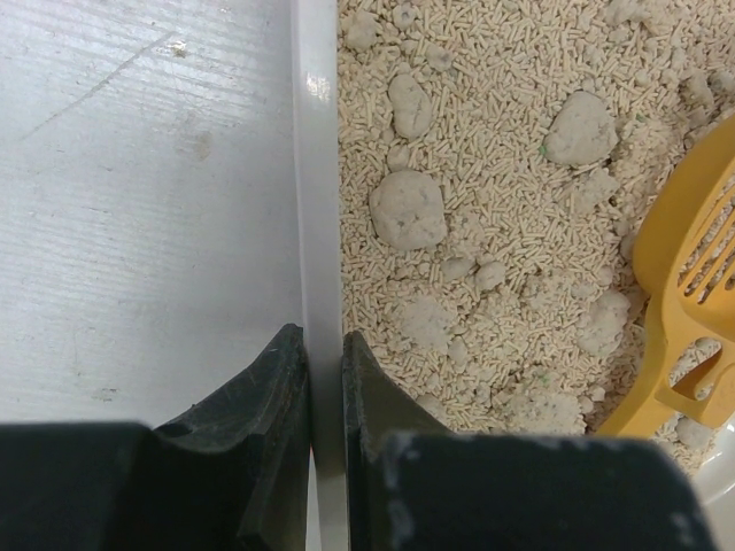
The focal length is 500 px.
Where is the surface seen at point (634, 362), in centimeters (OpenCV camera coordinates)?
(12.1, 3.9, 22.9)

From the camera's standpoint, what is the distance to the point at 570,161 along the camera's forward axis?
20.2 centimetres

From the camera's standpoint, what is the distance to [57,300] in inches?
6.93

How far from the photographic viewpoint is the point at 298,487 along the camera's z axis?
10.8 cm

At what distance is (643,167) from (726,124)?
1.23 inches

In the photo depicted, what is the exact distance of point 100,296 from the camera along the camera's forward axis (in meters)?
0.180

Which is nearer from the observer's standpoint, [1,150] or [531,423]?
[1,150]

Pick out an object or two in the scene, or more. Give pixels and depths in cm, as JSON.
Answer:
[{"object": "litter box", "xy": [317, 172], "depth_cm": 11.6}]

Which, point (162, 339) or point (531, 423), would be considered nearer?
point (162, 339)

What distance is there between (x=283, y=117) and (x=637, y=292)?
16.8 cm

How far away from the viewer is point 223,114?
175 millimetres

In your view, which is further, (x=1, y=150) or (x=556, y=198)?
(x=556, y=198)

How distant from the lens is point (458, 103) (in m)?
0.187

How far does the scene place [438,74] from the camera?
0.598 ft

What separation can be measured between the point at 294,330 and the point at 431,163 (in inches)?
3.49

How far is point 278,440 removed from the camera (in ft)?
0.264

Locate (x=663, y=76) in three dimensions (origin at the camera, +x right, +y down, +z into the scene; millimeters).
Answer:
(120, -81, 207)

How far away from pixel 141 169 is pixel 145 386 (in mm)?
85
